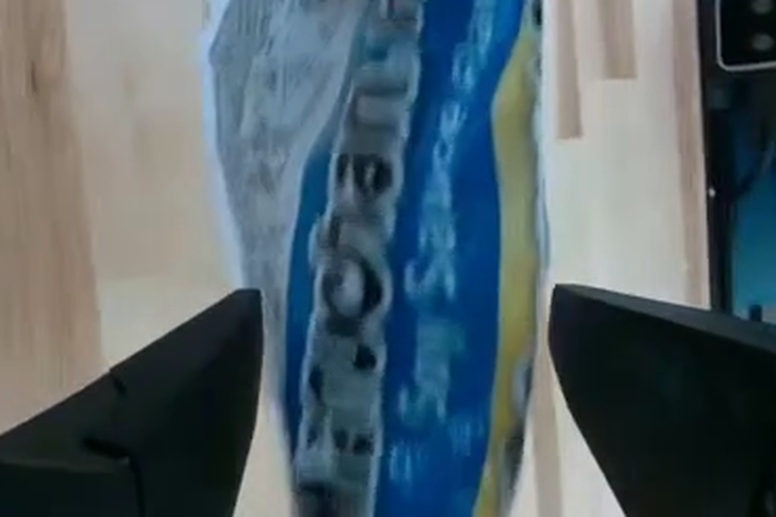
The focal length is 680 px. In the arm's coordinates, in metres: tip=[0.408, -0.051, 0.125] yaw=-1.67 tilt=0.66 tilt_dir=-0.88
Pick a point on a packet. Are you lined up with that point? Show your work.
Packet: at (404, 377)
Going straight down, the gripper lands at: (406, 320)
Gap right in the picture: about -0.007 m
Gap up in the picture: about -0.007 m
Picture right, in the arm's axes = (cos(yaw), sin(yaw)) = (cos(-1.67), sin(-1.67)) = (-0.099, -0.995)
Picture up, in the arm's axes = (-sin(yaw), cos(yaw)) = (0.995, -0.099)
Move = gap right * picture right + gap up * picture up = -0.007 * (-0.099, -0.995) + (-0.007) * (0.995, -0.099) = (-0.006, 0.008) m
New position = tip + move = (0.408, -0.051) + (-0.006, 0.008) = (0.402, -0.043) m
Distance to move = sqrt((-0.006)^2 + 0.008^2) = 0.010 m
Lined up (within 0.02 m)? 0.010 < 0.02, so yes
